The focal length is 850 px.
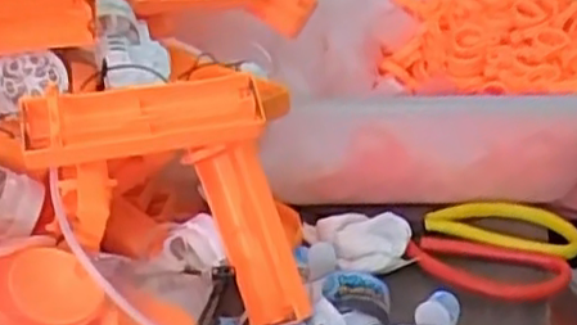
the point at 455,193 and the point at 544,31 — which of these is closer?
the point at 455,193

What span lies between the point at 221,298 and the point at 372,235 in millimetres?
103

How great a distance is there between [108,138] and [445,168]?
0.690ft

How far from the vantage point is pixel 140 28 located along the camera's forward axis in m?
0.48

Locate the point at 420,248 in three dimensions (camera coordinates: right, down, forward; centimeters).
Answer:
(7.5, 4.9, 47.6)

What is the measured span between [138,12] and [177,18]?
0.089 feet

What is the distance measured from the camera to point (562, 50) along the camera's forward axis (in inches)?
21.90

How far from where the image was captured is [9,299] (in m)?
0.35

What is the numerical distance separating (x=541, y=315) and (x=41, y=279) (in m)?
0.25

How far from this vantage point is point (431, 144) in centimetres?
48.9

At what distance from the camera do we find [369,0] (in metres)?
0.62

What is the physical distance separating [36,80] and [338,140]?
0.563ft

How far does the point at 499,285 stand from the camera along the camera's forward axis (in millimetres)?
454

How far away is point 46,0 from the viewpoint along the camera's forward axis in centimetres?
39.6

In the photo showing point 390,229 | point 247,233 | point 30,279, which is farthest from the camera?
point 390,229

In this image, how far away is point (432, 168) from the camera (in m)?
0.50

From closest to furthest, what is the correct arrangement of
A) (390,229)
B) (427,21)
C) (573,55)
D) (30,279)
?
(30,279)
(390,229)
(573,55)
(427,21)

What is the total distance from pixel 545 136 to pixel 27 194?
0.29m

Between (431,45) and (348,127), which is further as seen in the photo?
(431,45)

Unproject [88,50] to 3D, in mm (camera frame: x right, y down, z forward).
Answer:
(-102, -57, 438)

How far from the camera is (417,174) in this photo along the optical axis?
0.51 metres

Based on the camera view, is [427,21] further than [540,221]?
Yes

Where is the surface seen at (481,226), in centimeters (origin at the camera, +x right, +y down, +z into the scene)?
(11.5, 3.8, 50.4)
